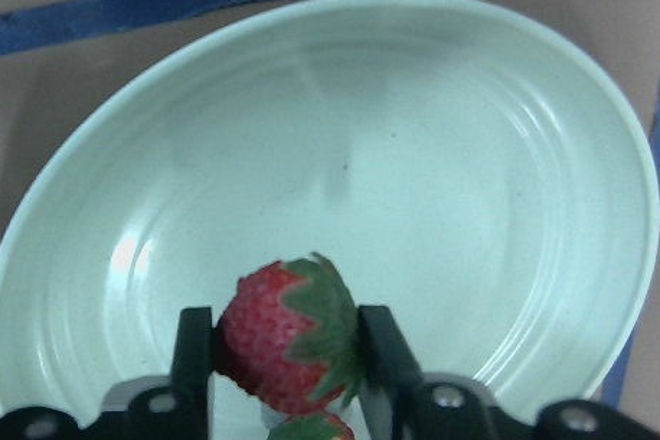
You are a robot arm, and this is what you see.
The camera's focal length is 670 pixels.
1. How deep is the plate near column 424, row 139 relative to the fingertips, in the gripper's pointing direction? Answer in a sentence.
The approach-axis offset between the TCP and the plate is 1.6 inches.
2. If I want the fingers aimed exactly at the plate, how do I shift them without going forward? Answer in a sentence.
To aim the arm at the plate, jog it 1.5 inches right and 1.7 inches up.
